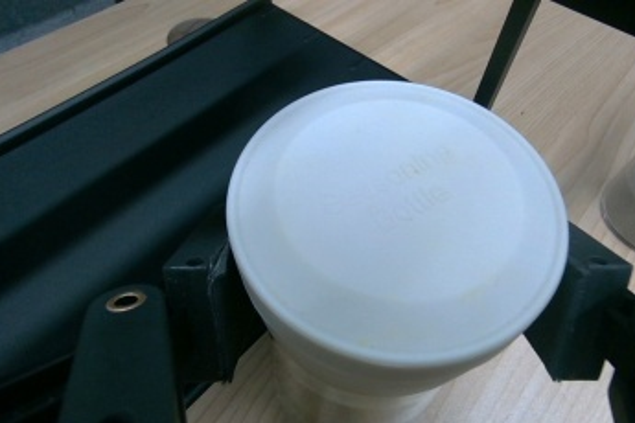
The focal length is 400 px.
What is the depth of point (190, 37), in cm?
31.0
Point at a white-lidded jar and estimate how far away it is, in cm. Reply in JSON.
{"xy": [398, 228], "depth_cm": 7.1}
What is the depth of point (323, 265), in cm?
6.6
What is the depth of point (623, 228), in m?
0.233
